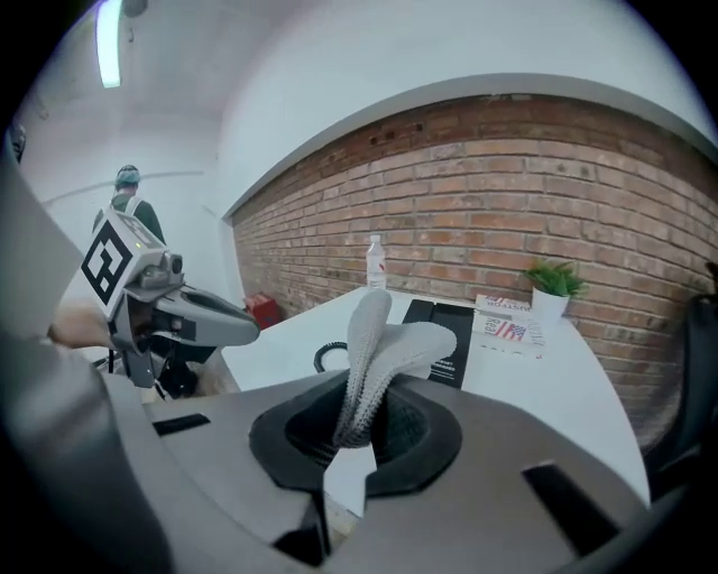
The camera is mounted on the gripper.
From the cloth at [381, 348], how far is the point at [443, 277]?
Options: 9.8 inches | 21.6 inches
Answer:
21.6 inches
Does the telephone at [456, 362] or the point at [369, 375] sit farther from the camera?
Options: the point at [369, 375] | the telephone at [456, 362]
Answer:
the telephone at [456, 362]
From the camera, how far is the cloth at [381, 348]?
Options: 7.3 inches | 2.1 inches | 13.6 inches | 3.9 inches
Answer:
3.9 inches
